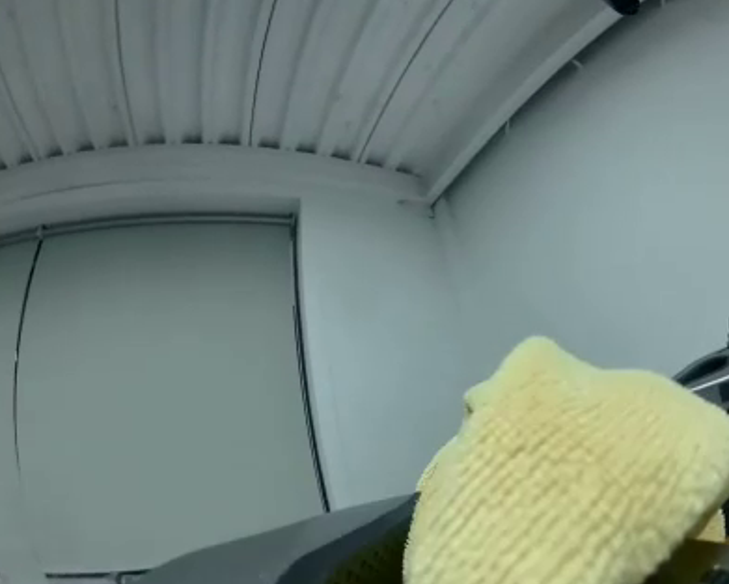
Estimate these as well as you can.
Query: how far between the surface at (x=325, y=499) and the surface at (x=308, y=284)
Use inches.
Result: approx 48 in
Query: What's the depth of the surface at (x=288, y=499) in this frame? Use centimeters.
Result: I'd estimate 127 cm.
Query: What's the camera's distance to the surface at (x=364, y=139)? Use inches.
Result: I'd say 75 in.
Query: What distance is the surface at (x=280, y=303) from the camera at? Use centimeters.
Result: 176 cm or so.
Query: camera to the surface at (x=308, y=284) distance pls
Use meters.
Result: I'd estimate 1.68 m.
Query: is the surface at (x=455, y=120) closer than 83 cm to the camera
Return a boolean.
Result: false
